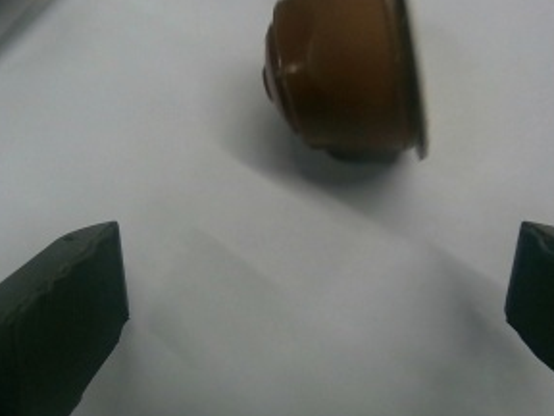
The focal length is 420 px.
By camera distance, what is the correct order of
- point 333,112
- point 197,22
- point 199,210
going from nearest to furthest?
point 333,112 < point 199,210 < point 197,22

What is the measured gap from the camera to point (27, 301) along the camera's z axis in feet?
0.197

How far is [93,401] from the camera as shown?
0.100 metres

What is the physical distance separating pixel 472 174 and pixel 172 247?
88 millimetres

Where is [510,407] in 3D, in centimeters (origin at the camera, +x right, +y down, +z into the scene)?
(5.7, 4.9, 10.0)

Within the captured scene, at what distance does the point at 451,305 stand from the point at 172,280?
73 mm

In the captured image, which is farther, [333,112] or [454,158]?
[454,158]

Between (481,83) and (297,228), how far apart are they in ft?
0.249

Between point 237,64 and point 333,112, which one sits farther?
point 237,64

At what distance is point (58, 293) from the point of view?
67mm

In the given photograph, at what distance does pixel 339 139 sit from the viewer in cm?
10.3

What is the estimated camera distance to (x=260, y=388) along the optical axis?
0.332ft

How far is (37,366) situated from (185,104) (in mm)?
87

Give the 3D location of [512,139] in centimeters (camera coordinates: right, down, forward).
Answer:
(7.1, -2.1, 12.5)

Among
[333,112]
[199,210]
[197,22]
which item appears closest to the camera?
[333,112]

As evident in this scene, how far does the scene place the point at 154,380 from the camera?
101mm

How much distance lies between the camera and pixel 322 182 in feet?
0.394

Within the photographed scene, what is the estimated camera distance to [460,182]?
12.1cm

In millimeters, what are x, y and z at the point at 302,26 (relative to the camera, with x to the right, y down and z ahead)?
(6, -41, 94)

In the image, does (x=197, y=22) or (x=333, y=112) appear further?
(x=197, y=22)

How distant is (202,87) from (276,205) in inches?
1.76

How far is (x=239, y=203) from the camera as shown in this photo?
118mm

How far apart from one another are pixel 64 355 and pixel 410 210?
9.1 centimetres
